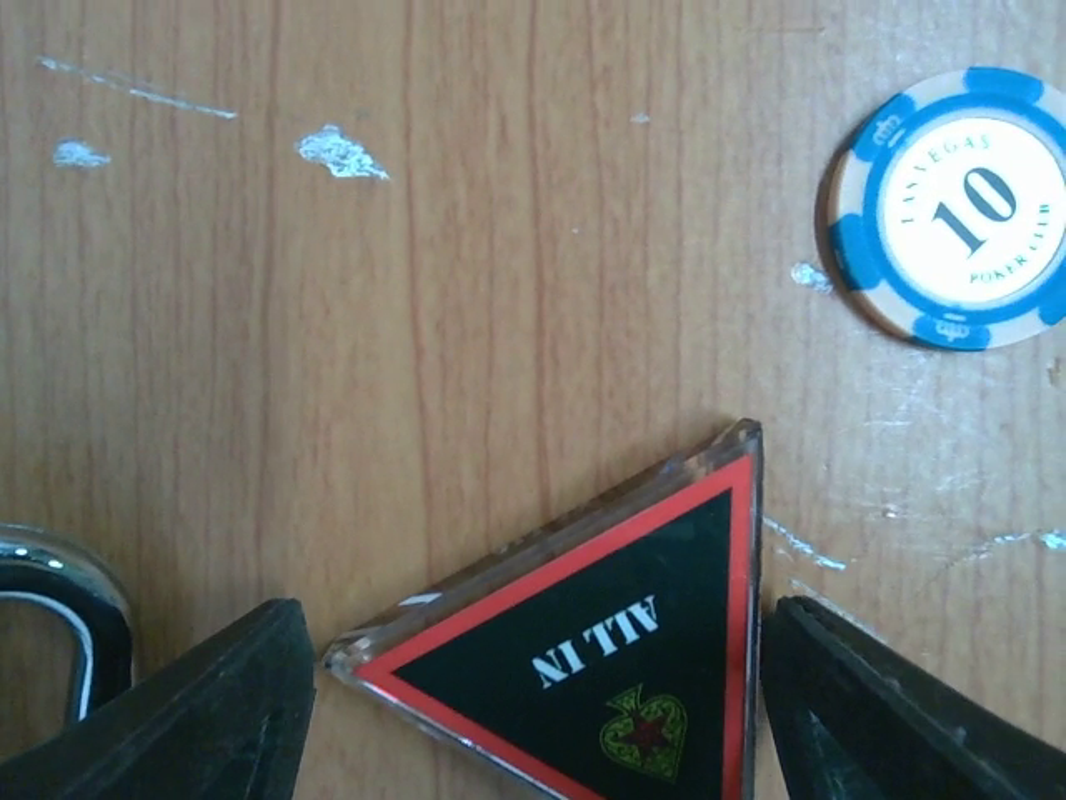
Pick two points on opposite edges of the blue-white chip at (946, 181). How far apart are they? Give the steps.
True size ≈ 3.9 cm
Edge pixels: (946, 74), (946, 347)
Size in the image = 347 - 74 = 273 px
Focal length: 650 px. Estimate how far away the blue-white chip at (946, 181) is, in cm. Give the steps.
Depth = focal length * true size / size in the image = 650 * 3.9 / 273 = 9.3 cm
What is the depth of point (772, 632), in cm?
9.6
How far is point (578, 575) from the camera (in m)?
0.09
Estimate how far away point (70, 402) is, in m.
0.10
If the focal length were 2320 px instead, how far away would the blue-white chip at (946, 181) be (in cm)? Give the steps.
Depth = focal length * true size / size in the image = 2320 * 3.9 / 273 = 33.1 cm
